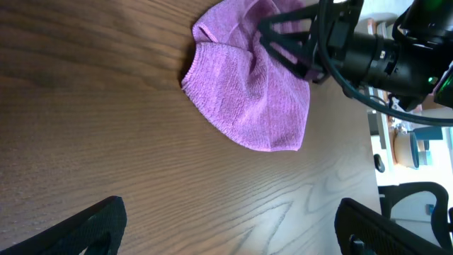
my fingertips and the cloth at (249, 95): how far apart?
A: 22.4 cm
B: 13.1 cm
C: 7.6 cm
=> A
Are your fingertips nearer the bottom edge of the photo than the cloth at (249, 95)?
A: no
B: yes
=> B
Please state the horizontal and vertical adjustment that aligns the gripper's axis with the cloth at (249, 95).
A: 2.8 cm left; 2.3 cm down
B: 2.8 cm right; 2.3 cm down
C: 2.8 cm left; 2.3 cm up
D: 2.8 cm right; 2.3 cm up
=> B
